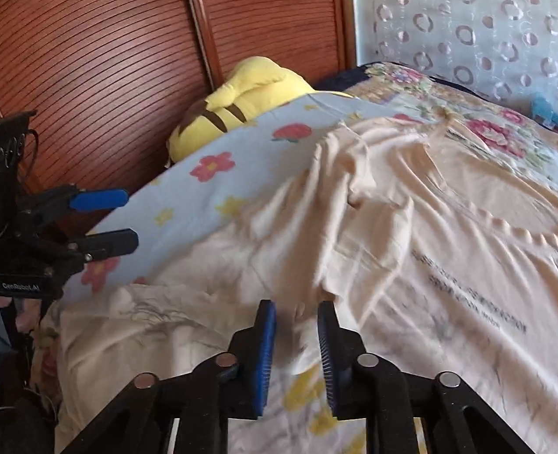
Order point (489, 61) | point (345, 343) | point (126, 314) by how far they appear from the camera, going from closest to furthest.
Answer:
point (345, 343) → point (126, 314) → point (489, 61)

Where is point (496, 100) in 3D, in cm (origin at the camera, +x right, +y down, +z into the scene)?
(140.7, -86.7, 119.9)

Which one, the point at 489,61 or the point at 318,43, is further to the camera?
the point at 489,61

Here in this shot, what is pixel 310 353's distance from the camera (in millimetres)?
110

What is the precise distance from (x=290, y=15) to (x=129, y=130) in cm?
69.6

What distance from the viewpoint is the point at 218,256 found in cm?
16.3

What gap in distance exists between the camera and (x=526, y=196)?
0.486ft

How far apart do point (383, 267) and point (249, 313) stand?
0.074 m

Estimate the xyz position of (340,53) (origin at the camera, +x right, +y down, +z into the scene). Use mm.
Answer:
(267, -811, 1047)

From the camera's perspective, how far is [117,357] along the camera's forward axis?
0.125 meters

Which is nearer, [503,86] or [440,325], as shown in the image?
[440,325]

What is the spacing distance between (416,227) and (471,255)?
0.040 m

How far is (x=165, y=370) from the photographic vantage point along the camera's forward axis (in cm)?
11.6

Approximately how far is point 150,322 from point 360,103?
0.314 m

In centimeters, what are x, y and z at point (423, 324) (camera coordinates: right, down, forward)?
(6.9, 4.7, 11.1)

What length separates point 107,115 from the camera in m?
0.595

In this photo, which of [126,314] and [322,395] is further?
[126,314]

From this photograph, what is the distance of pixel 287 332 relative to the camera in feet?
0.401

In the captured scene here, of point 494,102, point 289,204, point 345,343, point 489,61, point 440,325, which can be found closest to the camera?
point 345,343

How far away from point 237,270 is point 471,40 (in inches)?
77.73

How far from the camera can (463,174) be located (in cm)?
17.8

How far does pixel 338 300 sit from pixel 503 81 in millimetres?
1951

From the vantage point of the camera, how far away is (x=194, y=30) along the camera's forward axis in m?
0.631
